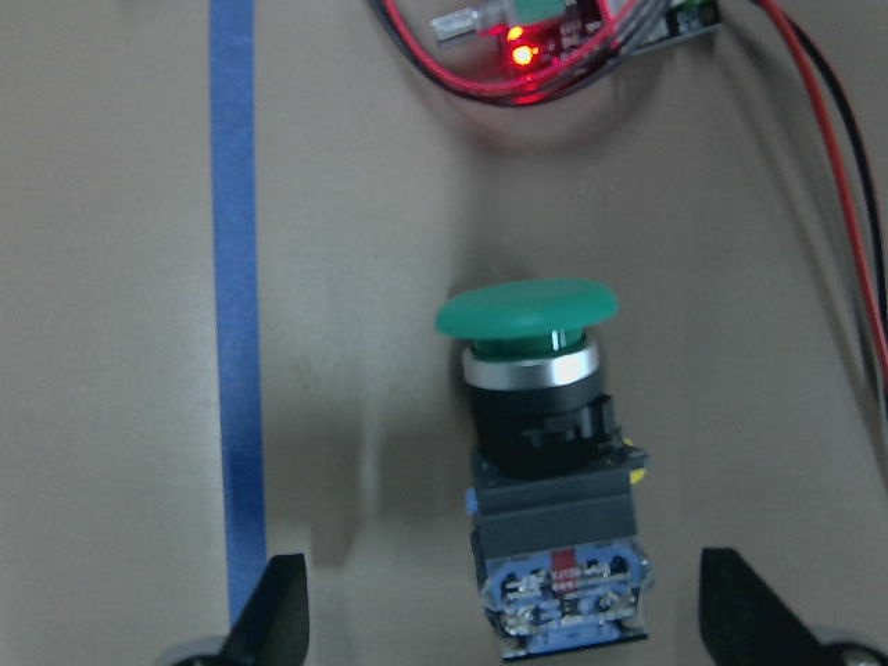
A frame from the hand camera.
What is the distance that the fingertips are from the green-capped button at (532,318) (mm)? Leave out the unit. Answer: 71
